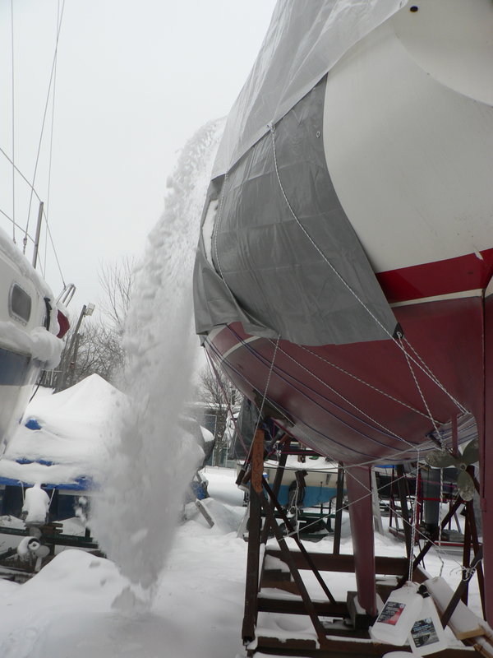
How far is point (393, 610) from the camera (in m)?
2.21
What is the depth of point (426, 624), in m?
2.16
